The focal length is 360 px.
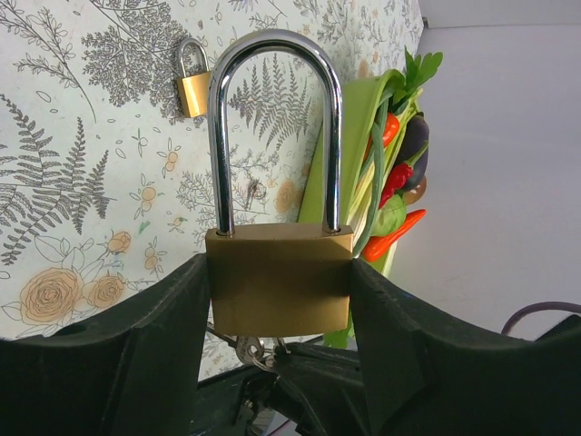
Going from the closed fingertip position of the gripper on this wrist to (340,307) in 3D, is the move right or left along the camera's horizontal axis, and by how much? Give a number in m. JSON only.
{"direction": "right", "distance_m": 0.025}

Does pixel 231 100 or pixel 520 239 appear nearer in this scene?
pixel 231 100

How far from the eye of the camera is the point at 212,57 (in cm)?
30.5

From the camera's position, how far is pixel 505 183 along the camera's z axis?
2.320 ft

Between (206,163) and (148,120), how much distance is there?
73 mm

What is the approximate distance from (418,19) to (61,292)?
81.9 cm

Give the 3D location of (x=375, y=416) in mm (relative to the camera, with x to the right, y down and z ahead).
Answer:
(26, 54, 98)

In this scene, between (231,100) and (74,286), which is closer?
(74,286)

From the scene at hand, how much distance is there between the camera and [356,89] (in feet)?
1.527

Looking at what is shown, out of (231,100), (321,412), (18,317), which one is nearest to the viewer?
(321,412)

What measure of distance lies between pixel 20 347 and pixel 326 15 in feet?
1.602

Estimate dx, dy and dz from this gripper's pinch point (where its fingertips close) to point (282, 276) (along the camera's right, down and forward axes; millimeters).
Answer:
(1, 3, -12)

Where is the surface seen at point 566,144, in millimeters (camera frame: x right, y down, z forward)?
(539, -145, 668)

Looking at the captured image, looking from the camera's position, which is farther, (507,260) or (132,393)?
(507,260)

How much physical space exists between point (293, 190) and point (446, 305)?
459mm

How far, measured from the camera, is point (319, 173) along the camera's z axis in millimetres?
481

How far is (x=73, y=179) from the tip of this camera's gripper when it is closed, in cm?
16.6

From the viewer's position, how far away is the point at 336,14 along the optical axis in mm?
458

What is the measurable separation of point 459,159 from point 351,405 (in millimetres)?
699

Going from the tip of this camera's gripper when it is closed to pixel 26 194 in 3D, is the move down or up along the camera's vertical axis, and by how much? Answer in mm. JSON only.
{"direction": "up", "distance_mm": 34}

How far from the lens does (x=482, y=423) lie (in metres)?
0.052

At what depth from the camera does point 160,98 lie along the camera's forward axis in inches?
10.68

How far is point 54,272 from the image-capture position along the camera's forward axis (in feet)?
0.775

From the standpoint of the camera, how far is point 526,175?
27.23 inches

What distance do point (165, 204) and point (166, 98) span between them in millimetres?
86

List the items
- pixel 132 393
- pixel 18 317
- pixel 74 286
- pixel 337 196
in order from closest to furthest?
1. pixel 132 393
2. pixel 337 196
3. pixel 18 317
4. pixel 74 286

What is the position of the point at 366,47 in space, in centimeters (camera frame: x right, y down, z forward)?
(13.1, -27.5, 56.0)
